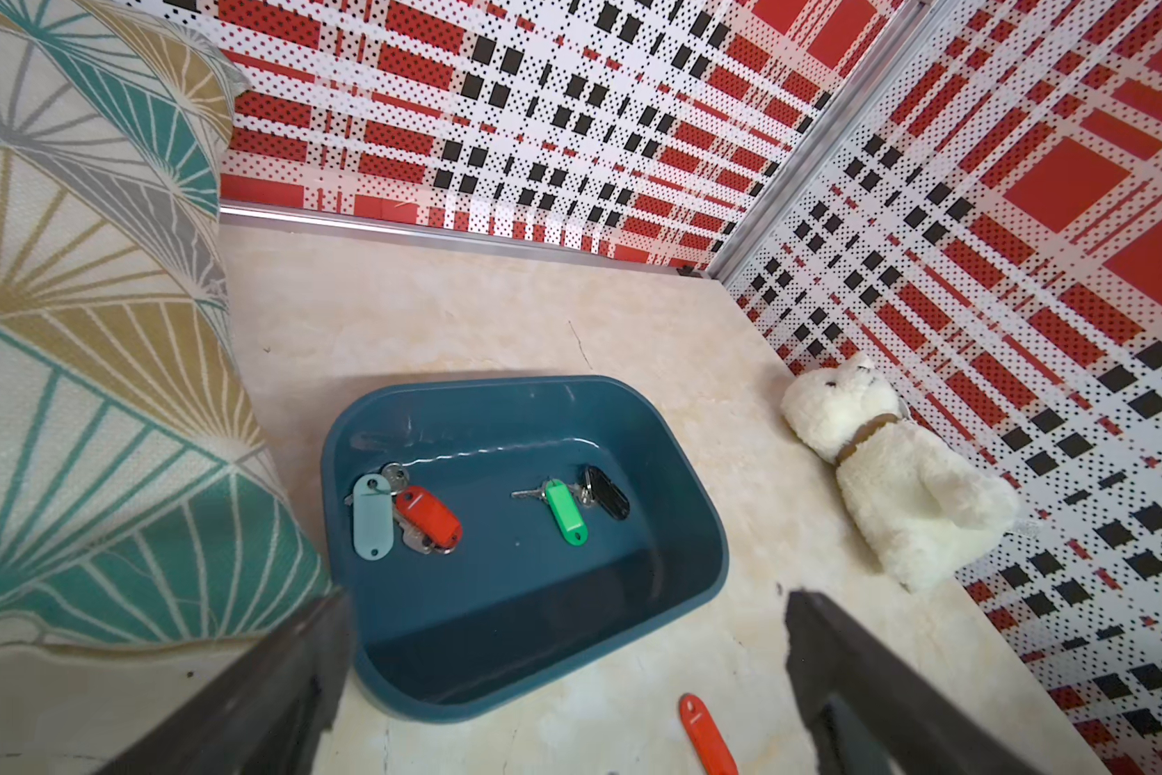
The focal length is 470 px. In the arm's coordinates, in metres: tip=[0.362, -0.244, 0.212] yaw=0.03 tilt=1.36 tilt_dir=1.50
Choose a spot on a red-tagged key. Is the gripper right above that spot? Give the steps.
Red-tagged key: at (421, 506)
Where the gripper would land: below the image
Error right in the image ≈ -0.012 m
Error up in the image ≈ 0.131 m
Image right, in the arm's axes = (cos(yaw), sin(yaw)) = (cos(0.03), sin(0.03)) = (1.000, 0.030)
Image up, in the arm's axes = (-sin(yaw), cos(yaw)) = (-0.030, 1.000)
Move = error right * image right + error up * image up = -0.012 * (1.000, 0.030) + 0.131 * (-0.030, 1.000) = (-0.016, 0.131) m
Target = tip + move = (0.362, -0.244) + (-0.016, 0.131) = (0.346, -0.113) m
Length of the move = sqrt((-0.016)^2 + 0.131^2) = 0.132 m
Lined up (within 0.02 m)? 0.132 >= 0.02, so no
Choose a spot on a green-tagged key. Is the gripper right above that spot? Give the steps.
Green-tagged key: at (555, 492)
Where the gripper would land: below the image
Error right in the image ≈ 0.082 m
Error up in the image ≈ 0.169 m
Image right, in the arm's axes = (cos(yaw), sin(yaw)) = (cos(0.03), sin(0.03)) = (1.000, 0.030)
Image up, in the arm's axes = (-sin(yaw), cos(yaw)) = (-0.030, 1.000)
Move = error right * image right + error up * image up = 0.082 * (1.000, 0.030) + 0.169 * (-0.030, 1.000) = (0.077, 0.171) m
Target = tip + move = (0.362, -0.244) + (0.077, 0.171) = (0.439, -0.073) m
Length of the move = sqrt(0.077^2 + 0.171^2) = 0.188 m
Lined up (within 0.02 m)? 0.188 >= 0.02, so no
